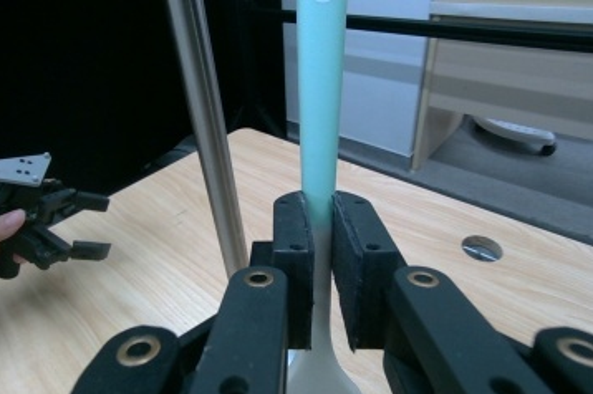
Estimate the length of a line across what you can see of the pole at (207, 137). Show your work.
True size ≈ 1.8 cm
Endpoints: (195, 139), (226, 134)
Apparent size = √((226 - 195)² + (139 - 134)²) = 31 px
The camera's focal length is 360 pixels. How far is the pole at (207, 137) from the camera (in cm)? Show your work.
Distance from the camera = focal length · true size / apparent size = 360 · 1.8 / 31 = 20.9 cm
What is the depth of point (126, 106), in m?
1.59
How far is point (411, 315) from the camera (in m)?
0.06
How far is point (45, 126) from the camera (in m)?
1.36
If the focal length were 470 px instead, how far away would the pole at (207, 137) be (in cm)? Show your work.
Distance from the camera = focal length · true size / apparent size = 470 · 1.8 / 31 = 27.3 cm
